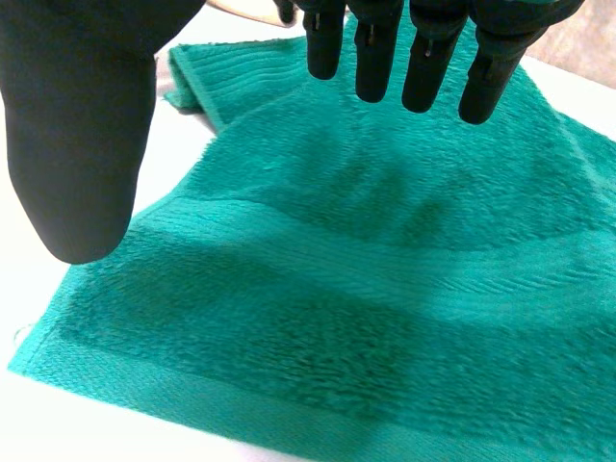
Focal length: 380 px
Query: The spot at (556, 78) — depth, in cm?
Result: I'd estimate 57.4 cm.
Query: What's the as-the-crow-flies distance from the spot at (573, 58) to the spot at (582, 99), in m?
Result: The distance is about 0.192 m.
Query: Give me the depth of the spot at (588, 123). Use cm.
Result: That's 41.2 cm.
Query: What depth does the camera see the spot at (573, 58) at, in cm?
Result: 63.1 cm from the camera.
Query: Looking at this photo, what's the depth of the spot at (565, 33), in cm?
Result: That's 62.6 cm.
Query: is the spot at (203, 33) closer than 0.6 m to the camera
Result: yes
